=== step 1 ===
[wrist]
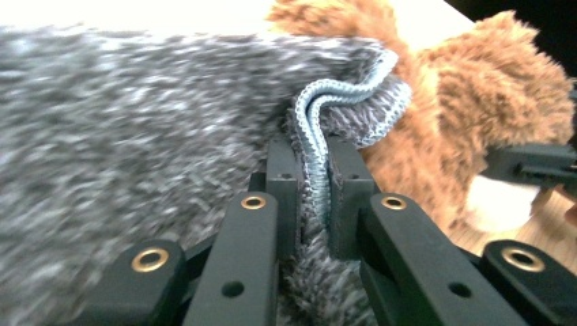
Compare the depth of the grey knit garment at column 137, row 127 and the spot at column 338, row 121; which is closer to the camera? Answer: grey knit garment at column 137, row 127
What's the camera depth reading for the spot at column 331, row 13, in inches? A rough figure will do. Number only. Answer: 5
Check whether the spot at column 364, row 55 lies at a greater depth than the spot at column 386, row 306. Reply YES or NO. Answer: YES
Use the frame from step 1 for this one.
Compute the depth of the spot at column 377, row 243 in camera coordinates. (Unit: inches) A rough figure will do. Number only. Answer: 3
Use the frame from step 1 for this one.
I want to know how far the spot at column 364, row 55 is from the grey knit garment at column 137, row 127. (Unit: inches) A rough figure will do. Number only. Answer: 3
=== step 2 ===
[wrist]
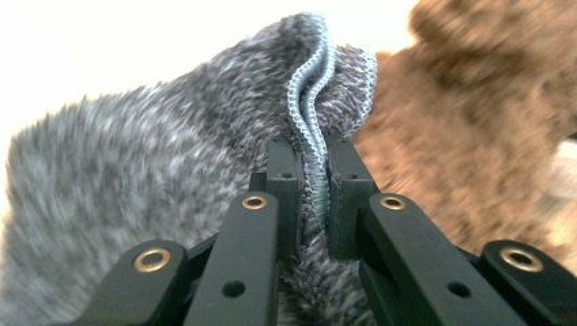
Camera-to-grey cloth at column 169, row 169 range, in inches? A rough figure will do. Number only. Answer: 5
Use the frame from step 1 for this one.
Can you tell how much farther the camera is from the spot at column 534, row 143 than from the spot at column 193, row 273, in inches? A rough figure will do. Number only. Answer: 4
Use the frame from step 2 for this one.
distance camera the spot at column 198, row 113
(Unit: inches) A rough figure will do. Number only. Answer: 5
